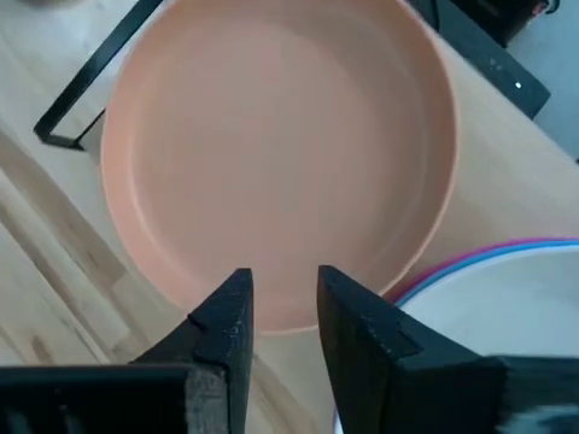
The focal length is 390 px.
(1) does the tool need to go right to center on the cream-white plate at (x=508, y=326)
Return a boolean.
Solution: True
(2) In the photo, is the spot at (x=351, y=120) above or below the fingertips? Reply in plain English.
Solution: In the photo, the spot at (x=351, y=120) is above the fingertips.
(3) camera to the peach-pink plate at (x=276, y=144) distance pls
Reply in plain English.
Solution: 22.8 cm.
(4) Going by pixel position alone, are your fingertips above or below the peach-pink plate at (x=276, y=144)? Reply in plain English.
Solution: The fingertips appear below the peach-pink plate at (x=276, y=144) in the picture.
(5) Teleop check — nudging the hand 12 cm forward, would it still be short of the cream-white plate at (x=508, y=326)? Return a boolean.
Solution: False
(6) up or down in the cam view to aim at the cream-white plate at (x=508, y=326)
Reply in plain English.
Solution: Head down to aim at the cream-white plate at (x=508, y=326).
